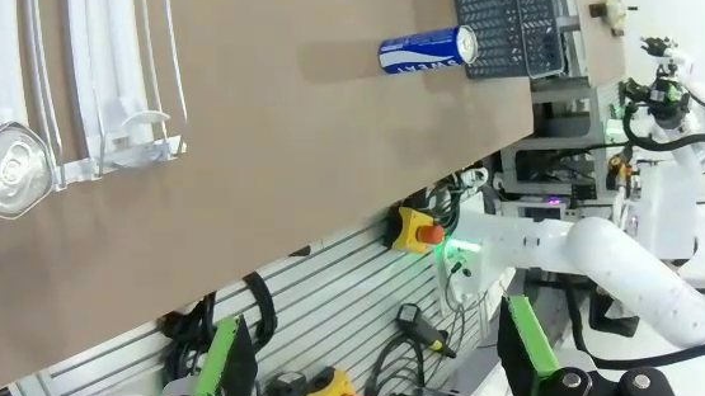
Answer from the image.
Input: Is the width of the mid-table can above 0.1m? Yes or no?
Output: No.
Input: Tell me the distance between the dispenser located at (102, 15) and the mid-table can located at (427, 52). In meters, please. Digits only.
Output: 0.400
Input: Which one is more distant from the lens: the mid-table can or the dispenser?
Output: mid-table can
